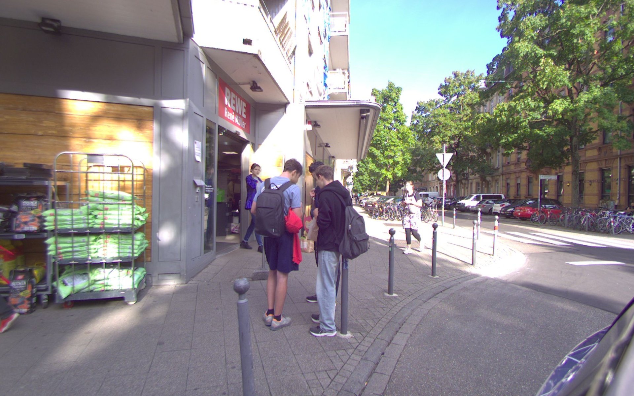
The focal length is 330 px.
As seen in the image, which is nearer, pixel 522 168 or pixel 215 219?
pixel 215 219

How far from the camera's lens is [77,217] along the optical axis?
3682mm

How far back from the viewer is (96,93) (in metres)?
4.40

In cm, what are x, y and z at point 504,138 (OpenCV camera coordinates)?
(1289, -359, 2209)

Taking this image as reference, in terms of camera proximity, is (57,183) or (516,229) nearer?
(57,183)

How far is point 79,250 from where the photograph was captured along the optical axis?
12.3 ft

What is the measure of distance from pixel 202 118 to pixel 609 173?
102ft

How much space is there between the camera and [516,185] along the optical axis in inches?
1503

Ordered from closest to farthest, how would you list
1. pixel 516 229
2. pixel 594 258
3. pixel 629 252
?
pixel 594 258 < pixel 629 252 < pixel 516 229

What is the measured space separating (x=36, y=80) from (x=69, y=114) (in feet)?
1.74

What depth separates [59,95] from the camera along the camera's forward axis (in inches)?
168

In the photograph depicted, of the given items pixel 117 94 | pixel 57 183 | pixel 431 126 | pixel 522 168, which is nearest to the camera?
pixel 57 183

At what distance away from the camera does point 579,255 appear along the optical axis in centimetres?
835

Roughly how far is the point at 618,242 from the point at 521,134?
1153cm

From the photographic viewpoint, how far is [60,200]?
13.2 ft

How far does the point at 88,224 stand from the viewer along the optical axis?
371 centimetres

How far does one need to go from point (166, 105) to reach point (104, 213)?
1.72m

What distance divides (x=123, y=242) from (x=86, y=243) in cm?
37

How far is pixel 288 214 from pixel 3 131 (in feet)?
12.6

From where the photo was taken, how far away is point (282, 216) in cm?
328

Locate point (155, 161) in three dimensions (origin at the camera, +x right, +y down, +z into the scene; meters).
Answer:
(-2.24, -0.45, 4.66)

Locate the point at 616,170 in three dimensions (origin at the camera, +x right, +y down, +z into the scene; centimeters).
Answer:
(2174, -162, 2345)

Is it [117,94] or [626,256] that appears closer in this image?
[117,94]
